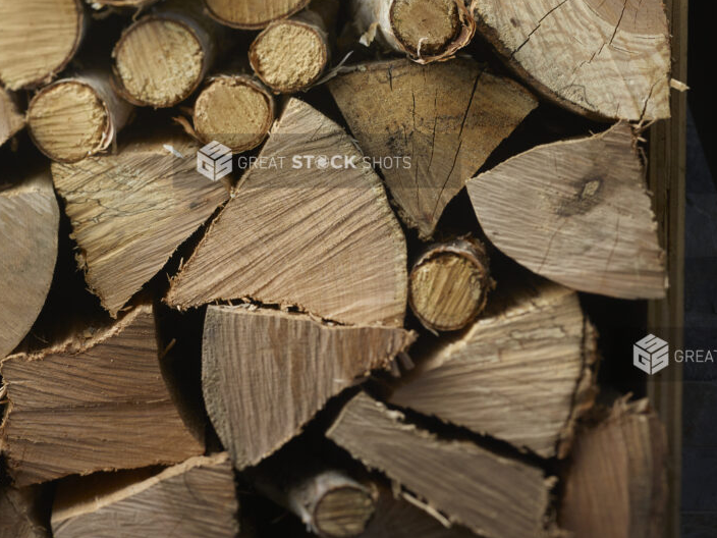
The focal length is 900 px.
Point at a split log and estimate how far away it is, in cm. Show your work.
Location: (306, 231)
Edges: (171, 281), (392, 213)
Size in pixels = √((392 - 171)² + (281 - 213)²) = 231 px
Actual size ≈ 12.6 cm
Depth = focal length · actual size / size in pixels = 900 · 12.6 / 231 = 49.1 cm
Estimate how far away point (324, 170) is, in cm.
48.4
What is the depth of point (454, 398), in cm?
49.2
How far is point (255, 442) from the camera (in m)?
0.491
